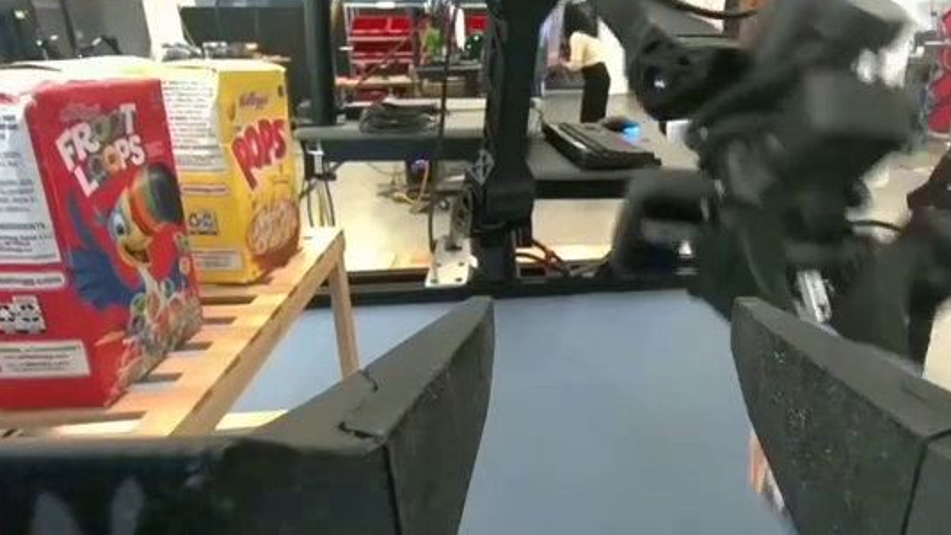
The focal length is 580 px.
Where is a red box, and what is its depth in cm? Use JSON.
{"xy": [93, 288], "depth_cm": 21.0}
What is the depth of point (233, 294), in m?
0.318
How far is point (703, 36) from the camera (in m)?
0.370
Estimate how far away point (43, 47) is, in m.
3.617
